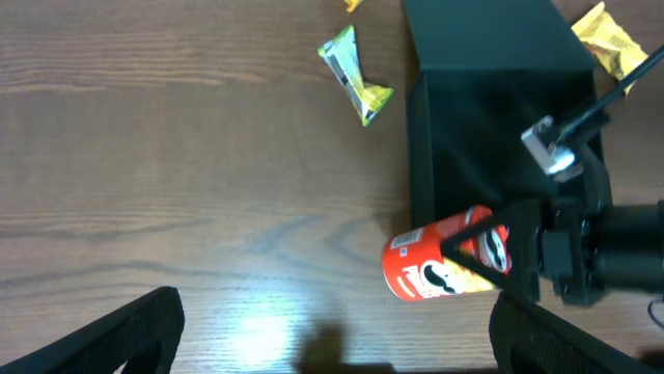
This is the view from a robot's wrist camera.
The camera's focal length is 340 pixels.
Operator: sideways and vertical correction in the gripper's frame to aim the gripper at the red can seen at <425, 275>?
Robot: 82 millimetres right, then 132 millimetres down.
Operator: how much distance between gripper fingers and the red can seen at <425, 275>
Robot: 228 millimetres.
